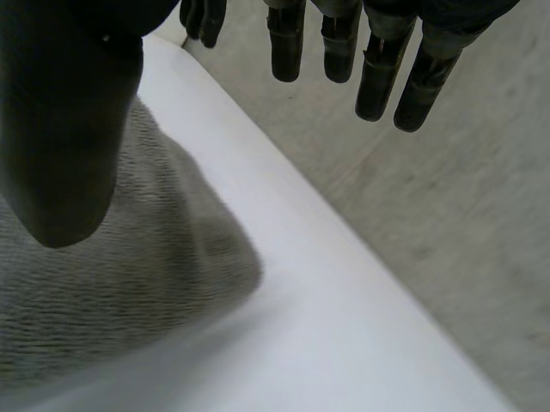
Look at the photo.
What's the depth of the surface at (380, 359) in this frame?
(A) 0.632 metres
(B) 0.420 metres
(B) 0.420 metres
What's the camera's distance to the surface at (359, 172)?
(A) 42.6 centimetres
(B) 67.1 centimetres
(B) 67.1 centimetres
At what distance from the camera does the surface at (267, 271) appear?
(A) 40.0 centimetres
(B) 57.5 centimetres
(A) 40.0 centimetres
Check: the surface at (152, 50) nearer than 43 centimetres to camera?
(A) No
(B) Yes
(A) No
